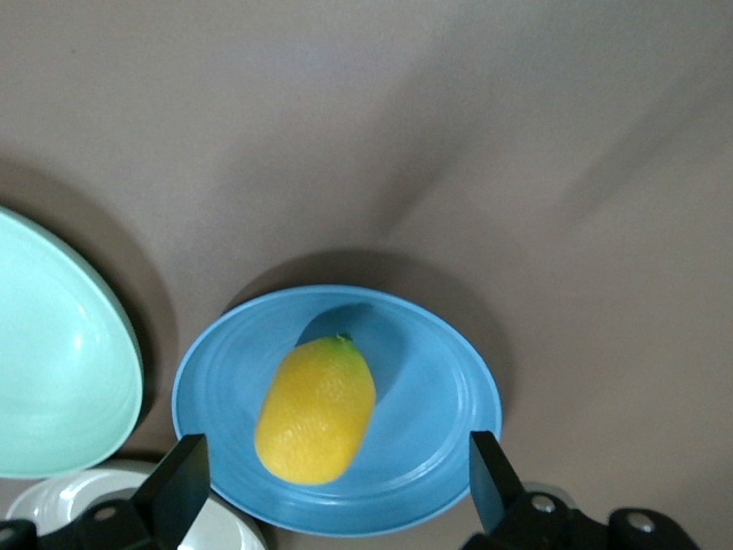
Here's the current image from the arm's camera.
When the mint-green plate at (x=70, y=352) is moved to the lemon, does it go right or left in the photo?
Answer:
right
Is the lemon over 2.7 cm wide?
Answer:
yes
